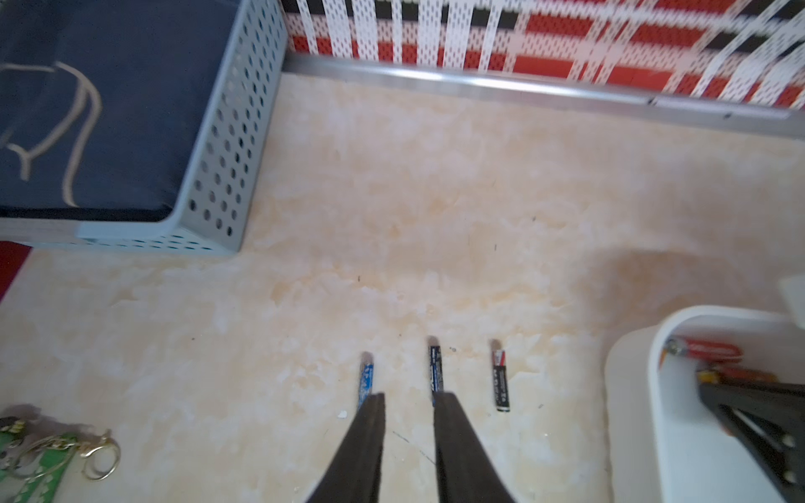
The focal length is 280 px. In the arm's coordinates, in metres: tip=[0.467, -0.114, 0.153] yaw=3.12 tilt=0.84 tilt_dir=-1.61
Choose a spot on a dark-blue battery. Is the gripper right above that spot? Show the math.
Dark-blue battery: pixel (436, 370)
Going straight down, the gripper lands at: (404, 382)
Error right in the picture ≈ 0.026 m
Error up in the picture ≈ 0.009 m
Picture right, in the arm's axes = (cos(yaw), sin(yaw)) = (cos(3.12), sin(3.12)) = (-1.000, 0.022)
Picture up, in the arm's axes = (-sin(yaw), cos(yaw)) = (-0.022, -1.000)
Move = error right × picture right + error up × picture up = 0.026 × (-1.000, 0.022) + 0.009 × (-0.022, -1.000) = (-0.026, -0.008) m
New position = tip + move = (0.467, -0.114) + (-0.026, -0.008) = (0.441, -0.122) m
Length of the move = √((-0.026)² + (-0.008)²) = 0.027 m
Lined up (within 0.02 m)? 0.027 ≥ 0.02, so no
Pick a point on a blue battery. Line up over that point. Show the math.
Blue battery: pixel (365, 379)
Going straight down, the gripper lands at: (404, 382)
Error right in the picture ≈ -0.031 m
Error up in the picture ≈ 0.003 m
Picture right, in the arm's axes = (cos(yaw), sin(yaw)) = (cos(3.12), sin(3.12)) = (-1.000, 0.022)
Picture up, in the arm's axes = (-sin(yaw), cos(yaw)) = (-0.022, -1.000)
Move = error right × picture right + error up × picture up = -0.031 × (-1.000, 0.022) + 0.003 × (-0.022, -1.000) = (0.031, -0.004) m
New position = tip + move = (0.467, -0.114) + (0.031, -0.004) = (0.498, -0.118) m
Length of the move = √(0.031² + (-0.004)²) = 0.031 m
Lined up before the move (within 0.02 m)? 0.031 ≥ 0.02, so no
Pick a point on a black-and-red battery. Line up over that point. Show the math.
Black-and-red battery: pixel (501, 379)
Going straight down, the gripper lands at: (404, 382)
Error right in the picture ≈ 0.077 m
Error up in the picture ≈ 0.003 m
Picture right, in the arm's axes = (cos(yaw), sin(yaw)) = (cos(3.12), sin(3.12)) = (-1.000, 0.022)
Picture up, in the arm's axes = (-sin(yaw), cos(yaw)) = (-0.022, -1.000)
Move = error right × picture right + error up × picture up = 0.077 × (-1.000, 0.022) + 0.003 × (-0.022, -1.000) = (-0.077, -0.001) m
New position = tip + move = (0.467, -0.114) + (-0.077, -0.001) = (0.390, -0.115) m
Length of the move = √((-0.077)² + (-0.001)²) = 0.077 m
Lined up before the move (within 0.02 m)? 0.077 ≥ 0.02, so no
